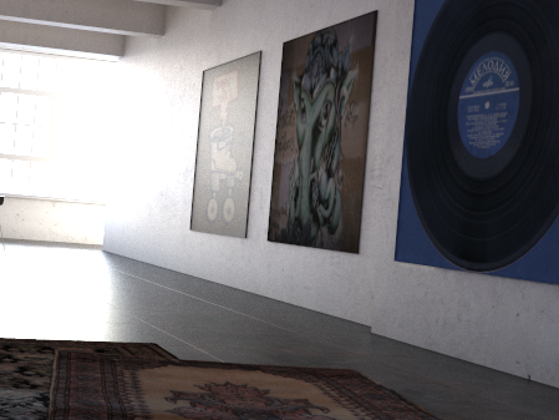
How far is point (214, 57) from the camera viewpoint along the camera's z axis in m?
14.1

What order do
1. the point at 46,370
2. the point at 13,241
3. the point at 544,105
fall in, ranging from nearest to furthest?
the point at 46,370 → the point at 544,105 → the point at 13,241

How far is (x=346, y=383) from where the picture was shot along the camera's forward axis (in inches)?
223

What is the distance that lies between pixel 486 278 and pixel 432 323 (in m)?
0.75

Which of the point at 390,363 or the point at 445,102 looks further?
the point at 445,102

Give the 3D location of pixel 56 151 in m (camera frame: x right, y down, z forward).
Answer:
(-4.51, -1.18, 22.03)

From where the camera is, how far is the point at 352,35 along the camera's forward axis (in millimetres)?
10058

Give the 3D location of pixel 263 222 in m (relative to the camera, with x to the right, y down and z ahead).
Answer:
(-0.18, 0.13, 11.91)

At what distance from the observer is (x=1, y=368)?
5.15m

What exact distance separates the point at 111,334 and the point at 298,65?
498cm

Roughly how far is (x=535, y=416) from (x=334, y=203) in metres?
4.99

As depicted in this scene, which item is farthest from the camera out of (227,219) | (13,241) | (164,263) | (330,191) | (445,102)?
(13,241)

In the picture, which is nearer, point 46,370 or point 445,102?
point 46,370

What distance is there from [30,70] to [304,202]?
1244cm

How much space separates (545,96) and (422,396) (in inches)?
85.2

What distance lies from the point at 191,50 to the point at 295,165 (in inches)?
182

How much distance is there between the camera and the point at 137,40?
1842 centimetres

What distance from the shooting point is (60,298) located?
9.30 m

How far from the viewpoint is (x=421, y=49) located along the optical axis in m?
8.29

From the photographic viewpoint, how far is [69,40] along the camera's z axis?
19.0 metres

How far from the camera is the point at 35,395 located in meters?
4.43

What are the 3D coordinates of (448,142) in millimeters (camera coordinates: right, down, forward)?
(1175, -471, 7808)

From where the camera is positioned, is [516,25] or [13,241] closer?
[516,25]
